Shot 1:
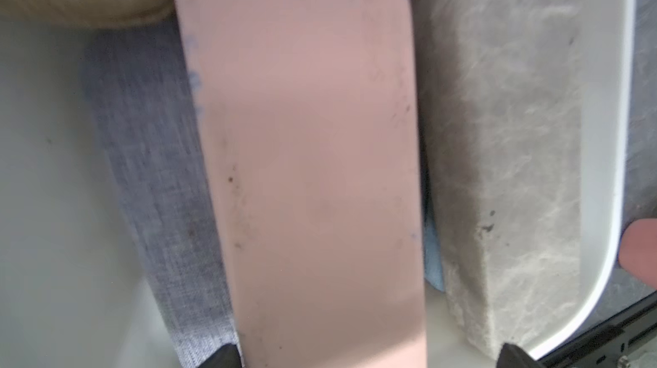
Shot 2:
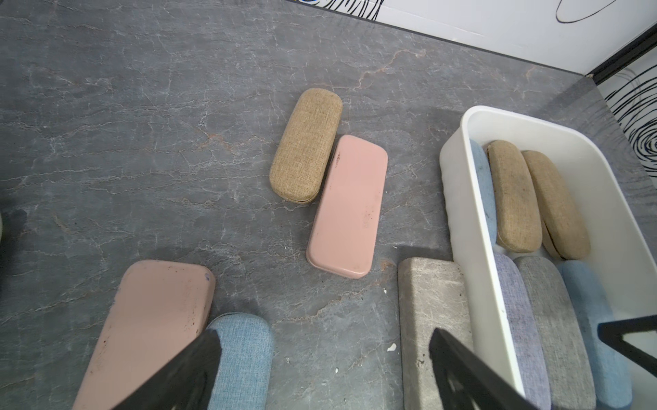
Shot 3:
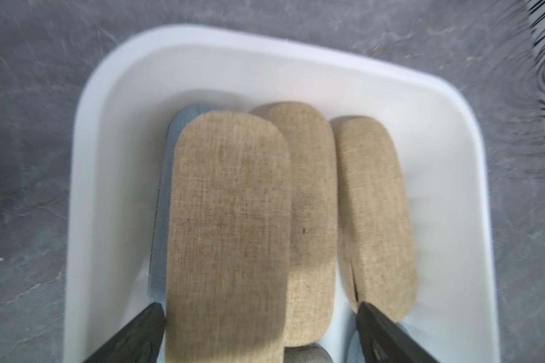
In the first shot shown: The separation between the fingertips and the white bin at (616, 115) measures 15.2 cm.
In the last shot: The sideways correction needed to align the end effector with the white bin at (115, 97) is 6.2 cm to the left.
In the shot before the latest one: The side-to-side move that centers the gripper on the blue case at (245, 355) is 6.5 cm to the left.
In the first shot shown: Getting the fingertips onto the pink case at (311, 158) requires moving 1.8 cm to the left, 5.8 cm up and 1.9 cm forward.
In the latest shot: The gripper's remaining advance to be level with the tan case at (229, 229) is 1.8 cm.
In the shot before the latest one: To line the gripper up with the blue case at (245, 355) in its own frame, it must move 9.6 cm down.
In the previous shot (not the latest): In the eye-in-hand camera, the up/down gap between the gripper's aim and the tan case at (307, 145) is 2.6 cm up.
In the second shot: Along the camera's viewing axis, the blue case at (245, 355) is 18.6 cm out.
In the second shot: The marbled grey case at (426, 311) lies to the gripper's right.
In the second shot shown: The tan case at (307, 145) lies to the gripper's left.
